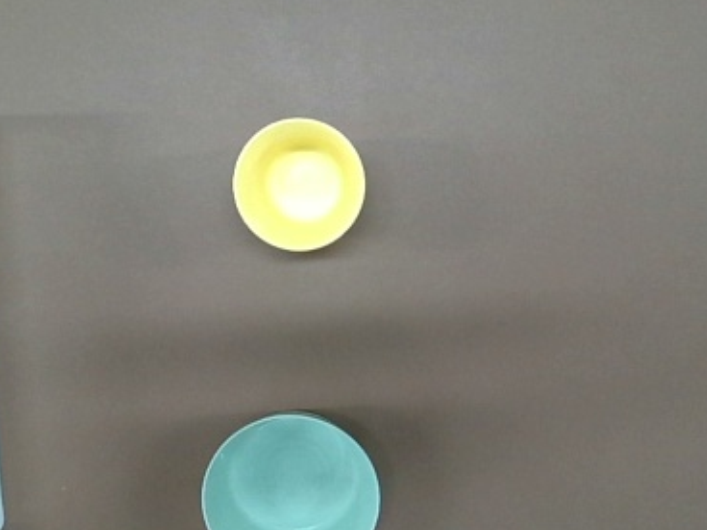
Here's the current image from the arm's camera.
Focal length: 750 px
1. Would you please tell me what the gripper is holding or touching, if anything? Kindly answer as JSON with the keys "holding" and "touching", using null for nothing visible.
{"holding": null, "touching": null}
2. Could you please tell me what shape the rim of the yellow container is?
Round, like a circle
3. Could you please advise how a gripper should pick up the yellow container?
Grip gently by the rim
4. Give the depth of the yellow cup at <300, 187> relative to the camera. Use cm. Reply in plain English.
Looks like 50.9 cm.
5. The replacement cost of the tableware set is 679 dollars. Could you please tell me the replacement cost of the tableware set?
679 dollars
